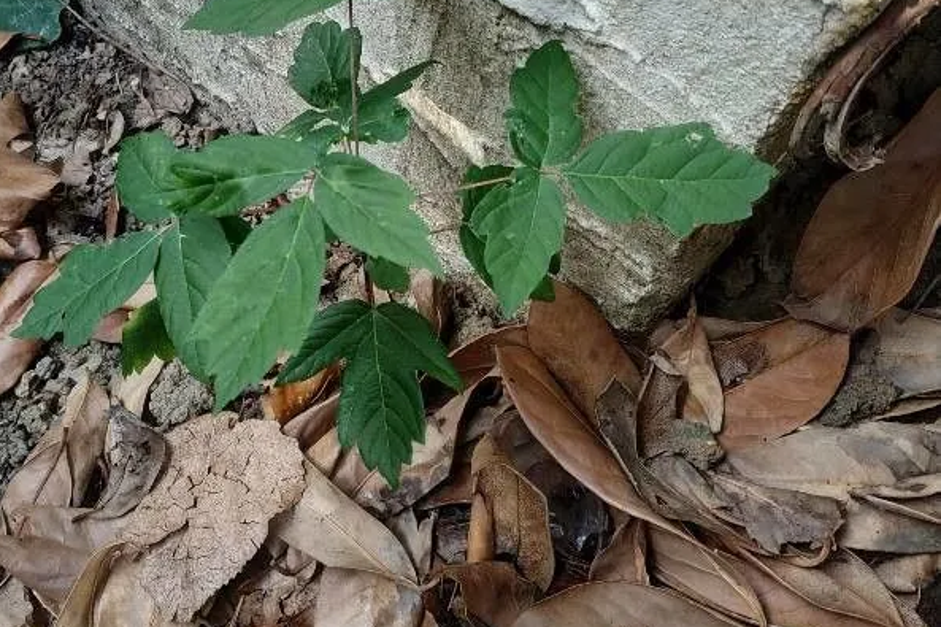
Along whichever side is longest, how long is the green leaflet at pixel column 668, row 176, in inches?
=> 2.4 in.
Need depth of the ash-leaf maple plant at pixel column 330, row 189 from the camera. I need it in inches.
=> 15.7 in.
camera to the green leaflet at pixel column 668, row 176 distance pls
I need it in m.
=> 0.415 m.
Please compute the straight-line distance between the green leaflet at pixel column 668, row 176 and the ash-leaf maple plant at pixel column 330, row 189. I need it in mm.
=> 101 mm.
